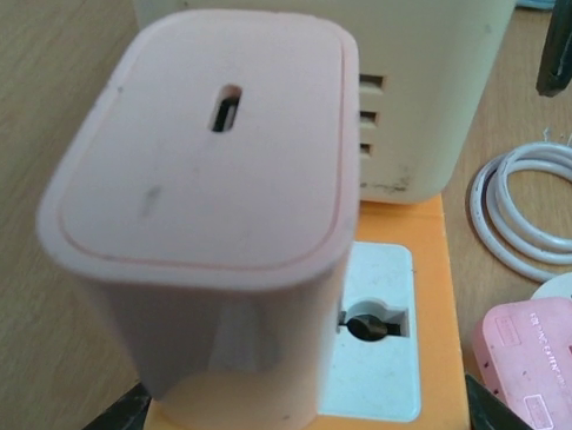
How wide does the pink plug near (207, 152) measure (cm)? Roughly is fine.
That'd be about 3 centimetres.
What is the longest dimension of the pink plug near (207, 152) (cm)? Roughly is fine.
Estimated 5 centimetres.
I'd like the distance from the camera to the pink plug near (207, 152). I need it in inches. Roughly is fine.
2 inches from the camera.
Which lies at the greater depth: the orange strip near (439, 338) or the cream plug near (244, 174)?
The orange strip lies farther out.
